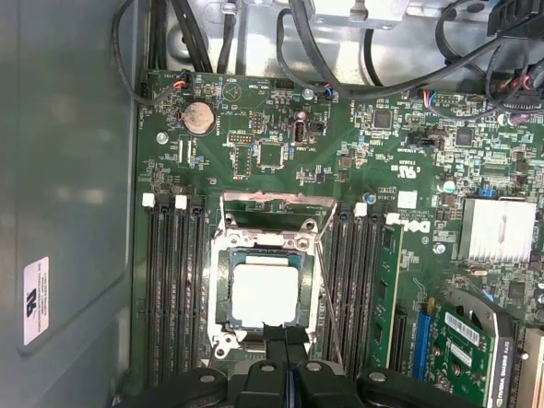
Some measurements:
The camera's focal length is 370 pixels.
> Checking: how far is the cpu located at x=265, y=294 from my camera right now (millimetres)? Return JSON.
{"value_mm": 247}
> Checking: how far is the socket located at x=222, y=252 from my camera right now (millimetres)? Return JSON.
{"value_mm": 250}
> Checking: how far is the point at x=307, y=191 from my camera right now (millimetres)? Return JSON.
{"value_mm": 251}
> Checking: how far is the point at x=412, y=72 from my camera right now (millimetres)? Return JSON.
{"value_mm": 260}
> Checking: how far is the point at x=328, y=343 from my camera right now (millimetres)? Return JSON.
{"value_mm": 261}
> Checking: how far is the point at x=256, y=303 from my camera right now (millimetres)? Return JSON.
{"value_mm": 248}
